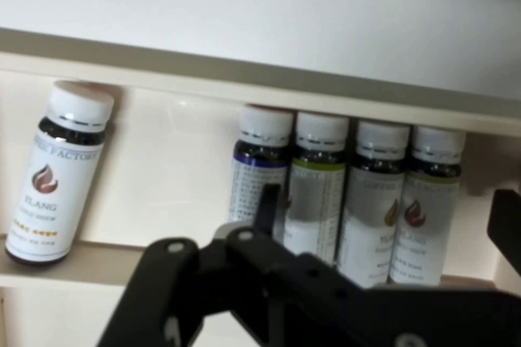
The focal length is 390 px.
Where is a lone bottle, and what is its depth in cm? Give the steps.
Position in the image: (57, 176)
Opposite edges: (30, 262), (86, 87)
Size in the image = sqrt((86 - 30)^2 + (262 - 87)^2) = 184 px
Real size ≈ 7.9 cm
Distance = focal length * real size / size in the image = 390 * 7.9 / 184 = 16.7 cm
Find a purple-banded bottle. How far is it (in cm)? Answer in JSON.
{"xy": [259, 171], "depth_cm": 16.3}
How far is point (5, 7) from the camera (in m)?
0.163
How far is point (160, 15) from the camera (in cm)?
16.7
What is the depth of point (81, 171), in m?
0.166
